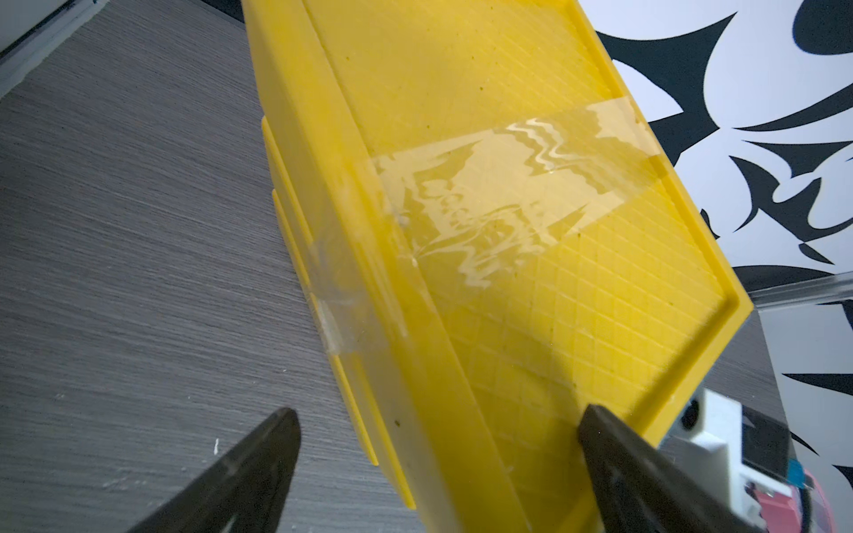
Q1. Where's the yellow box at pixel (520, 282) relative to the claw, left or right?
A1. right

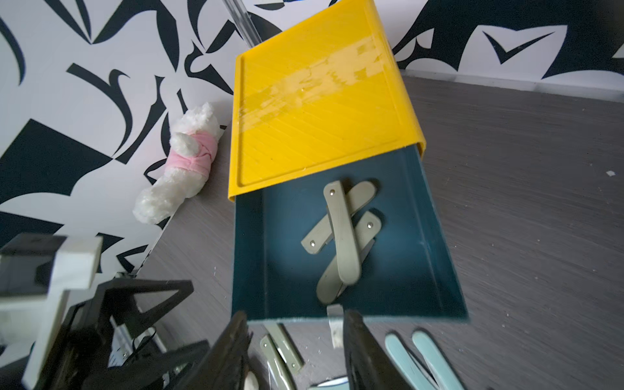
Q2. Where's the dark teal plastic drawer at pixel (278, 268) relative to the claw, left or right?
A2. left

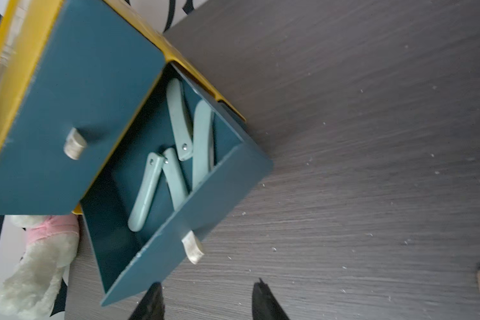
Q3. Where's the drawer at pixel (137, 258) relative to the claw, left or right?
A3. left

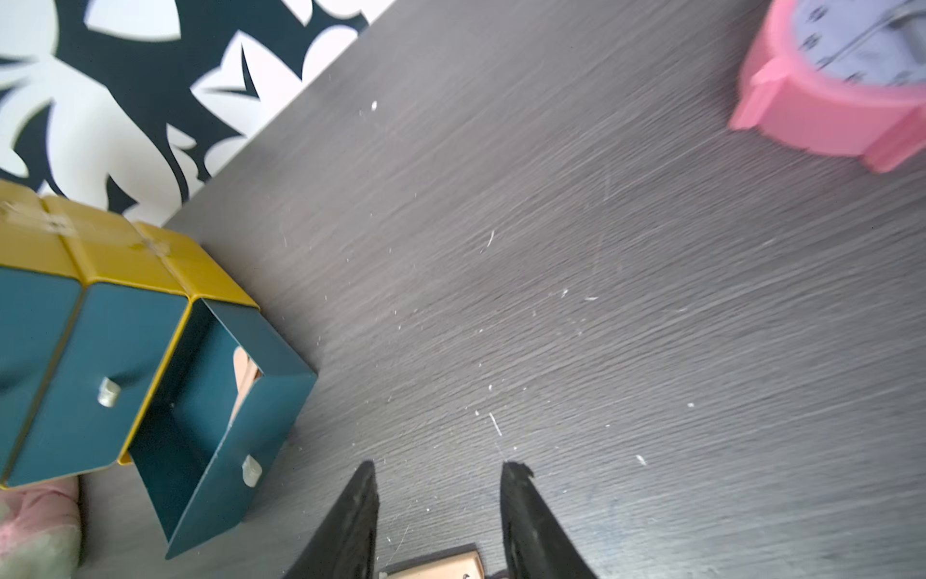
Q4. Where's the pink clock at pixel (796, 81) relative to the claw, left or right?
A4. right

